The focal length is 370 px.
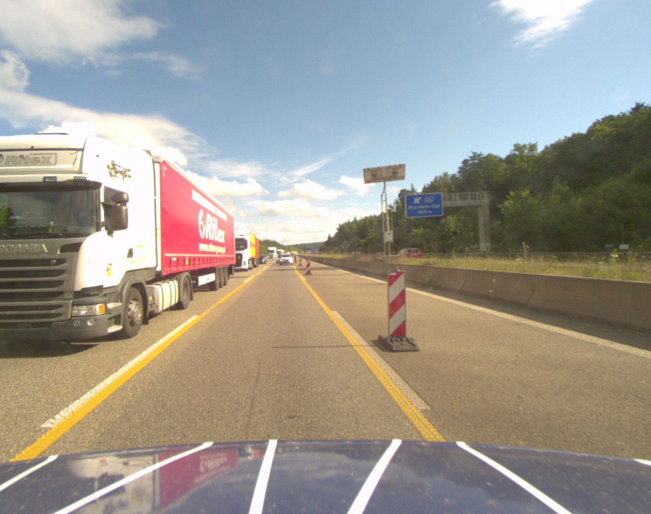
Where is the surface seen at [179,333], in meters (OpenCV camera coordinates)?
(-3.22, 1.67, 7.55)

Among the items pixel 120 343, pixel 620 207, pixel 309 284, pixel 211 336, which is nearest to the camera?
pixel 120 343

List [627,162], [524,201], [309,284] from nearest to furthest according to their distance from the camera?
[309,284]
[524,201]
[627,162]

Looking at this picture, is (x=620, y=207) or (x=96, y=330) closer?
(x=96, y=330)

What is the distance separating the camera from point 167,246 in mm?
8458

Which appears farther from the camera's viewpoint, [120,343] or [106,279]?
[120,343]

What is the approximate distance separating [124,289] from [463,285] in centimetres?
1115

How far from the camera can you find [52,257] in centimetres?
525

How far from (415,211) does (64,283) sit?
47.4 metres

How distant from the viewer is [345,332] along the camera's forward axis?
773cm

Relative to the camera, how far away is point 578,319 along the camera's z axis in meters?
8.43

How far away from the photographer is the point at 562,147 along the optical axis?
7797 centimetres

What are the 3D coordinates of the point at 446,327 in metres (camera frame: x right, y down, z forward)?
(2.46, 1.49, 8.21)

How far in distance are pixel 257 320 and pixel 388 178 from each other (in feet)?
62.1

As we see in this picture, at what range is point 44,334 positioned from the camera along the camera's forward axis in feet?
16.7

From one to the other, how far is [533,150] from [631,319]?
3565 inches

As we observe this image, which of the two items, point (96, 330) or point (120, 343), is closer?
point (96, 330)

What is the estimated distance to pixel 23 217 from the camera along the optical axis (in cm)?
632

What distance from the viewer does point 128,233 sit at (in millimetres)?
6525

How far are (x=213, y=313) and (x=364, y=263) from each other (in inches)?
800

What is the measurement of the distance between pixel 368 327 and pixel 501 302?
4.84 meters

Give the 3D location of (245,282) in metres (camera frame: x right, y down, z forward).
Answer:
(-4.84, 1.52, 20.94)

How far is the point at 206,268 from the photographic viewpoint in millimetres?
13034
